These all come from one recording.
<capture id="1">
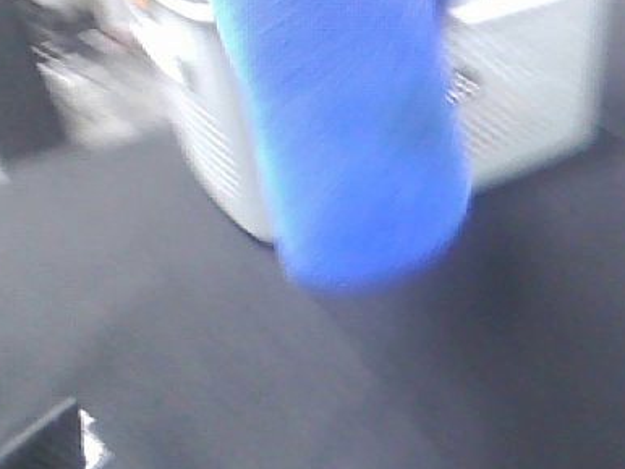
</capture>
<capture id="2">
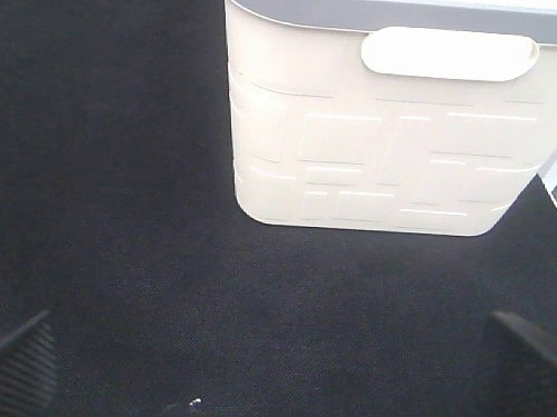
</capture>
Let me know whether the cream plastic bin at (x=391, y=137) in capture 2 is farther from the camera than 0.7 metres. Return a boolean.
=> False
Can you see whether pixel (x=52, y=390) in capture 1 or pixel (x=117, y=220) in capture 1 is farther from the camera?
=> Pixel (x=117, y=220) in capture 1.
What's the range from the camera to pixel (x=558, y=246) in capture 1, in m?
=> 0.483 metres.
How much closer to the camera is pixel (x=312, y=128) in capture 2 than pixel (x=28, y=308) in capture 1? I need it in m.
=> 0.165 metres.
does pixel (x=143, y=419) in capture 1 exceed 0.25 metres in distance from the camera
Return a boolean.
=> True
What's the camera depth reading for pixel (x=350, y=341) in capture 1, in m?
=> 0.451 metres.
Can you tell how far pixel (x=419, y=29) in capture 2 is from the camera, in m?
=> 0.280 metres.
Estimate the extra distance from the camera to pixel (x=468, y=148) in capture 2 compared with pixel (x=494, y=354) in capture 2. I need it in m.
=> 0.237 metres.
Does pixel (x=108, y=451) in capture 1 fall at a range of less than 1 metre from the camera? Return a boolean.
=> True
